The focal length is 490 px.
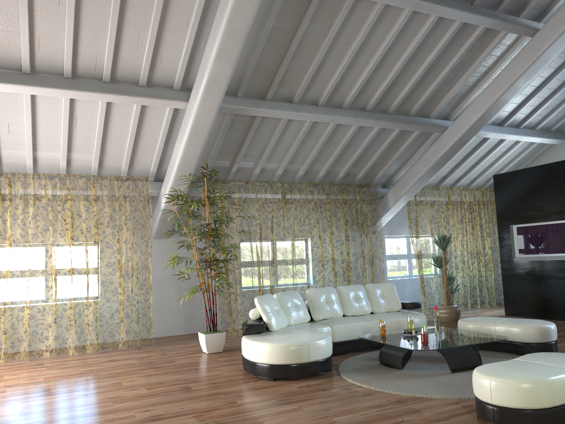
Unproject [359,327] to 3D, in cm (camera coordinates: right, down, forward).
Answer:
(96, 144, 612)

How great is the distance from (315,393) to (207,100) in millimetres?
3521

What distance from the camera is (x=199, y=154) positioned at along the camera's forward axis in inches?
263

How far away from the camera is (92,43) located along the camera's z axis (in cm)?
549

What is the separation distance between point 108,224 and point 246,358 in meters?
9.51

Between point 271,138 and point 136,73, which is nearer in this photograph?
point 136,73

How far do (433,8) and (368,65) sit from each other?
3.94 feet

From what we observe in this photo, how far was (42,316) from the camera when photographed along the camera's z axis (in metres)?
13.2

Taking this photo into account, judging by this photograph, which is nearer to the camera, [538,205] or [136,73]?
[136,73]

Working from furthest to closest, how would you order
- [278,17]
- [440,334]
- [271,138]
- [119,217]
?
[119,217] > [271,138] > [278,17] > [440,334]

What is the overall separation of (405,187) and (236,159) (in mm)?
3266

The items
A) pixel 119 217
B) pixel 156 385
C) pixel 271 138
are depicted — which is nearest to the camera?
pixel 156 385

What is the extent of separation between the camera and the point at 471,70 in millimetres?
7348

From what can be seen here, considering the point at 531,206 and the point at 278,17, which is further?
the point at 531,206

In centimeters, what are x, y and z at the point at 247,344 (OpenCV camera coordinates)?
(-37, 139, 513)

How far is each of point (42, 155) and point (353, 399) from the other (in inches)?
211

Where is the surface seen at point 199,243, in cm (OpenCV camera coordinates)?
(-147, 56, 869)

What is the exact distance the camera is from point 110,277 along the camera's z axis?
43.6ft

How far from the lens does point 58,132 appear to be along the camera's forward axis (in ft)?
21.4

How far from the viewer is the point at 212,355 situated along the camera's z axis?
6.34 metres

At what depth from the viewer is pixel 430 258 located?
50.7ft

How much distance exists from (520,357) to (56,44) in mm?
5501

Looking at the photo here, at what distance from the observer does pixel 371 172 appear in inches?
366
